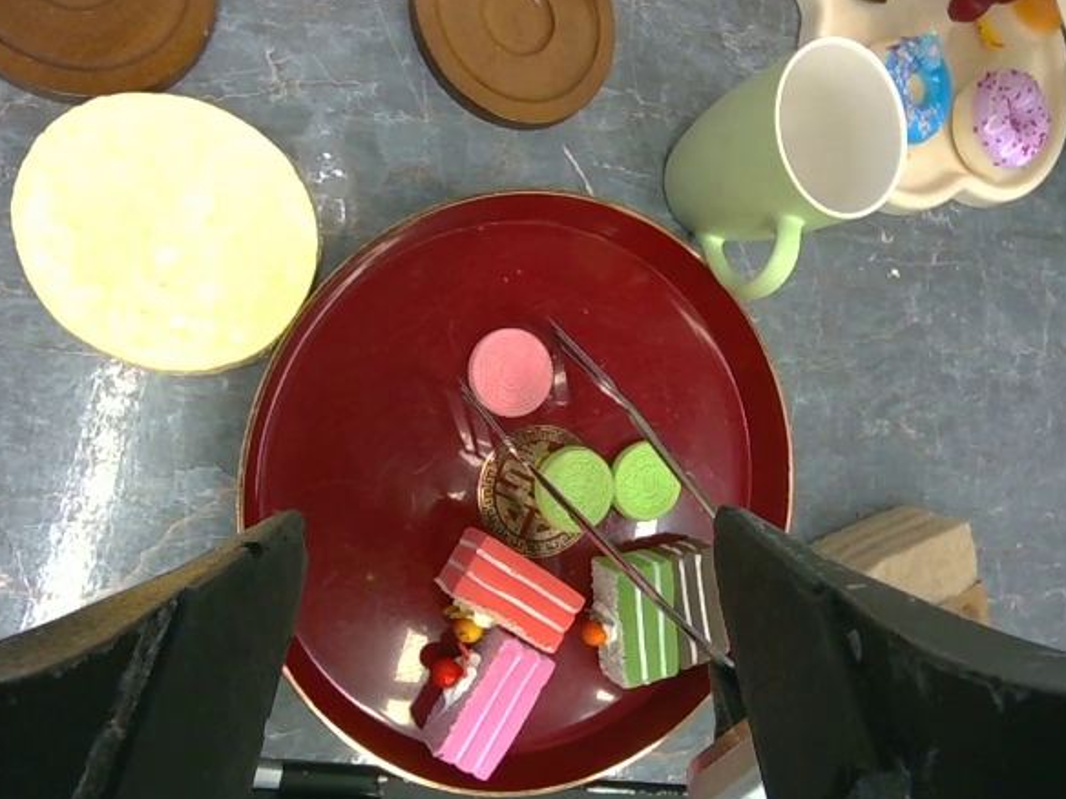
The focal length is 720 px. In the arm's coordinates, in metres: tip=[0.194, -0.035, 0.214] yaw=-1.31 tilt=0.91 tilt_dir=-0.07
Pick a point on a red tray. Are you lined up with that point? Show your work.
Red tray: at (362, 440)
Spot straight below the gripper: (343, 465)
Error right in the image ≈ 0.009 m
Error up in the image ≈ 0.012 m
Image right, in the arm's axes = (cos(yaw), sin(yaw)) = (cos(-1.31), sin(-1.31)) = (0.258, -0.966)
Image up, in the arm's axes = (-sin(yaw), cos(yaw)) = (0.966, 0.258)
Move = error right × image right + error up × image up = 0.009 × (0.258, -0.966) + 0.012 × (0.966, 0.258) = (0.014, -0.006) m
New position = tip + move = (0.194, -0.035) + (0.014, -0.006) = (0.208, -0.041) m
Distance to move = √(0.014² + (-0.006)²) = 0.015 m
Lined up (within 0.02 m)? 0.015 < 0.02, so yes
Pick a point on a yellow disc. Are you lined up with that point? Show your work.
Yellow disc: at (163, 221)
Spot straight below the gripper: (343, 465)
Error right in the image ≈ -0.073 m
Error up in the image ≈ 0.097 m
Image right, in the arm's axes = (cos(yaw), sin(yaw)) = (cos(-1.31), sin(-1.31)) = (0.258, -0.966)
Image up, in the arm's axes = (-sin(yaw), cos(yaw)) = (0.966, 0.258)
Move = error right × image right + error up × image up = -0.073 × (0.258, -0.966) + 0.097 × (0.966, 0.258) = (0.075, 0.096) m
New position = tip + move = (0.194, -0.035) + (0.075, 0.096) = (0.269, 0.061) m
Distance to move = √(0.075² + 0.096²) = 0.122 m
Lined up (within 0.02 m)? 0.122 ≥ 0.02, so no
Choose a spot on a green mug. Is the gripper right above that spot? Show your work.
Green mug: at (811, 152)
Spot straight below the gripper: (343, 465)
Error right in the image ≈ 0.234 m
Error up in the image ≈ 0.161 m
Image right, in the arm's axes = (cos(yaw), sin(yaw)) = (cos(-1.31), sin(-1.31)) = (0.258, -0.966)
Image up, in the arm's axes = (-sin(yaw), cos(yaw)) = (0.966, 0.258)
Move = error right × image right + error up × image up = 0.234 × (0.258, -0.966) + 0.161 × (0.966, 0.258) = (0.216, -0.185) m
New position = tip + move = (0.194, -0.035) + (0.216, -0.185) = (0.410, -0.220) m
Distance to move = √(0.216² + (-0.185)²) = 0.284 m
Lined up (within 0.02 m)? 0.284 ≥ 0.02, so no
